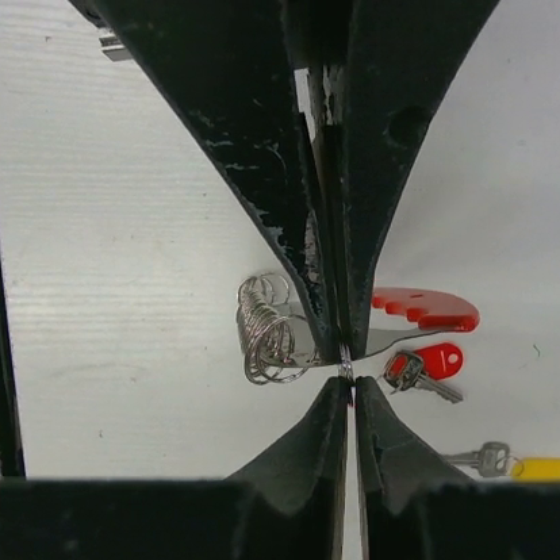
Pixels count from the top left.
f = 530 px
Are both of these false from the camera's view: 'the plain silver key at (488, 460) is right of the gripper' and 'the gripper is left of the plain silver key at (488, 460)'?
no
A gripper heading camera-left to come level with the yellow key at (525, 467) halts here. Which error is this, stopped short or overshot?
overshot
